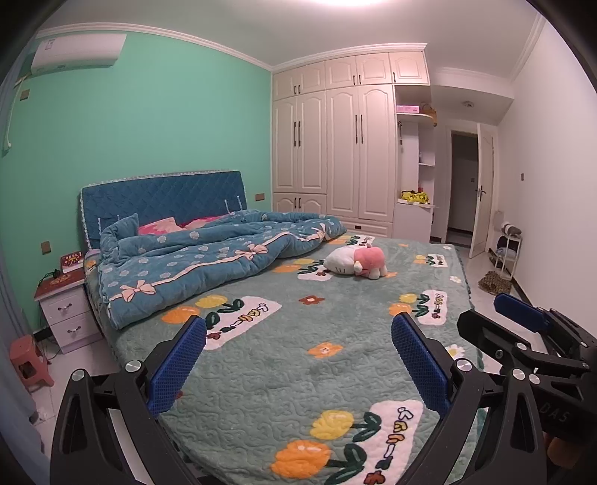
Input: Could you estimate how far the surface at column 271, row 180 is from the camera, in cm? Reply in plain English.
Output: From the viewpoint of this photo, the surface at column 271, row 180 is 302.7 centimetres away.
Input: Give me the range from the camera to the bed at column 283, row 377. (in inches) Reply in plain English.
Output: The bed at column 283, row 377 is at a depth of 17.9 inches.
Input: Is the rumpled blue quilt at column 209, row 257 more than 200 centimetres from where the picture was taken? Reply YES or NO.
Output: NO
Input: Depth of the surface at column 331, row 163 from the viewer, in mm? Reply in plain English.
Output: The estimated depth of the surface at column 331, row 163 from the camera is 2524 millimetres.
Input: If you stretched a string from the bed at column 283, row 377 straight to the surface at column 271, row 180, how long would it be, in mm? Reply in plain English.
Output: The surface at column 271, row 180 lies at a distance from the bed at column 283, row 377 of about 2902 millimetres.
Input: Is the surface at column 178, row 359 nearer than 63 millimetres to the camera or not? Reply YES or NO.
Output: NO
